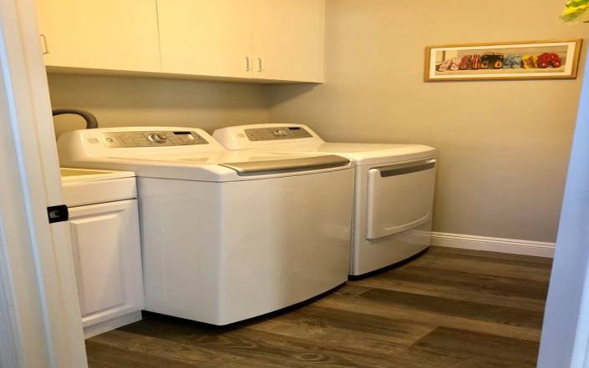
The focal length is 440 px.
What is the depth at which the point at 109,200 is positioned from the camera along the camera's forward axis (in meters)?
1.84

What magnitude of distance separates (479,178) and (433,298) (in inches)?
42.7

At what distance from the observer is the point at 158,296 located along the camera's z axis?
199 centimetres

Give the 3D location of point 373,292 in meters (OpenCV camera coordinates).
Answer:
(0.42, 0.58, 2.33)

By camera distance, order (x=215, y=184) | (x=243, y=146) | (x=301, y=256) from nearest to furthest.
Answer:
1. (x=215, y=184)
2. (x=301, y=256)
3. (x=243, y=146)

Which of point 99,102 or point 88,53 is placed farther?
point 99,102

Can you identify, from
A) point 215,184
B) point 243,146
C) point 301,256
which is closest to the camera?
point 215,184

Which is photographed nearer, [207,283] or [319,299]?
[207,283]

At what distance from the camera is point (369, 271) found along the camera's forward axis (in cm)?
253

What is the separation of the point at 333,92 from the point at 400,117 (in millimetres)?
549

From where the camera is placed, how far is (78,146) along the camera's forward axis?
2069 millimetres

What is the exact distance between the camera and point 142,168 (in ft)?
6.28

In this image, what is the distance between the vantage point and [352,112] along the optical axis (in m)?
3.27

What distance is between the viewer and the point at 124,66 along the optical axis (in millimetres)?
2057

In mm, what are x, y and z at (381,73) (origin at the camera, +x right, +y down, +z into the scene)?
(621, -793, 3127)

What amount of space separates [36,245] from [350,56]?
2.71m

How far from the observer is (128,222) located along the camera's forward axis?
6.29 feet

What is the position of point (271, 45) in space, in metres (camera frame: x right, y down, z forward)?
(-0.15, -0.88, 2.82)

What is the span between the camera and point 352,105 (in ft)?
10.7

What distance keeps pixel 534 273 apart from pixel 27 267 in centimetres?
261

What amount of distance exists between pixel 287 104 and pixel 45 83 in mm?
2679

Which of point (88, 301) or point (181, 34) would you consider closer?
point (88, 301)

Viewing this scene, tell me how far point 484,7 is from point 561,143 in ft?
3.24
